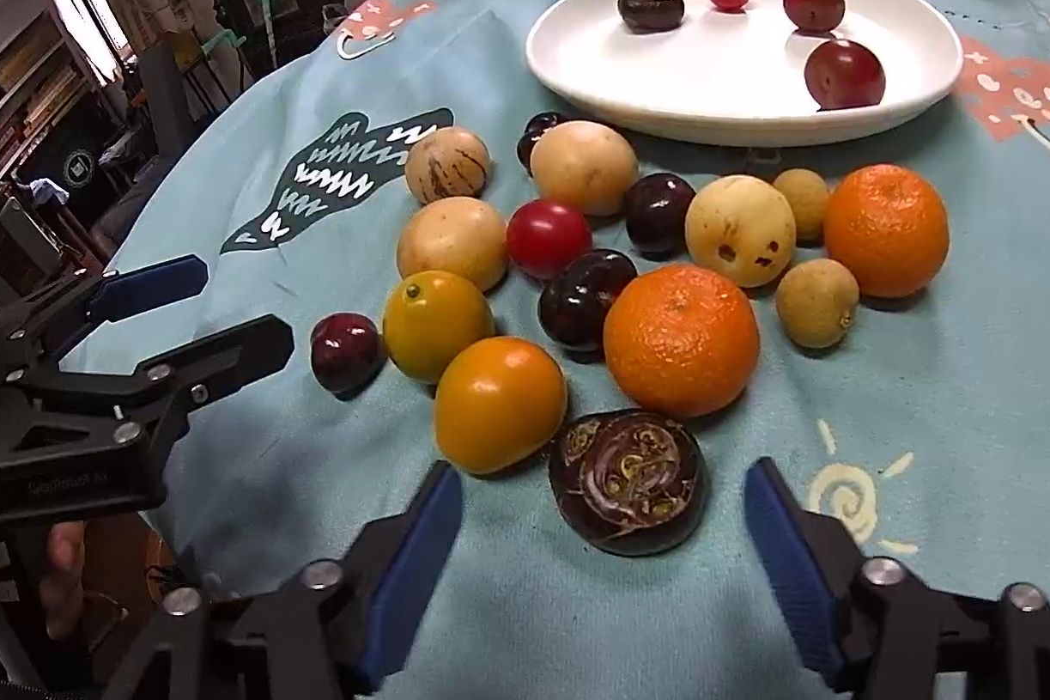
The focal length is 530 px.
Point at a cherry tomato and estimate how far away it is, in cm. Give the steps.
Location: (548, 235)
Edges: (513, 260), (577, 210)
Size in the image = √((577 - 513)² + (260 - 210)²) = 81 px
True size ≈ 3.0 cm
Depth = focal length × true size / size in the image = 530 × 3.0 / 81 = 19.6 cm
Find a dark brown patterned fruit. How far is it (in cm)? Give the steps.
Location: (628, 479)
Edges: (555, 494), (704, 472)
Size in the image = √((704 - 555)² + (494 - 472)²) = 151 px
True size ≈ 4.0 cm
Depth = focal length × true size / size in the image = 530 × 4.0 / 151 = 14.0 cm
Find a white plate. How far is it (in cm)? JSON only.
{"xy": [719, 80], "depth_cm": 26.4}
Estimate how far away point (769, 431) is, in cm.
15.0
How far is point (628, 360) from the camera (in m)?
0.144
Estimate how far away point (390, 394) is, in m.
0.183
